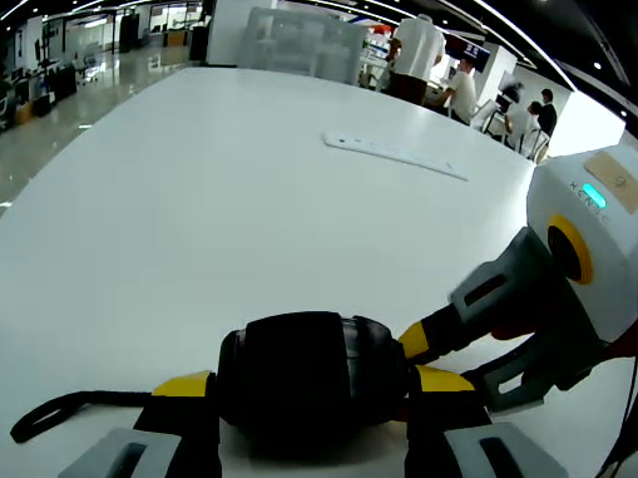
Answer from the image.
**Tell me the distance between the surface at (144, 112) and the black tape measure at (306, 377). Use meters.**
0.511

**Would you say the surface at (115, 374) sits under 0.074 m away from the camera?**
no

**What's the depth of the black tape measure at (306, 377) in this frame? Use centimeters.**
7.6

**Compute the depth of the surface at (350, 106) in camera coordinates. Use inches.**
22.4

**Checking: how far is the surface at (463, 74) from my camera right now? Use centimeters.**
241.0

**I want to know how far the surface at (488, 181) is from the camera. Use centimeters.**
43.1

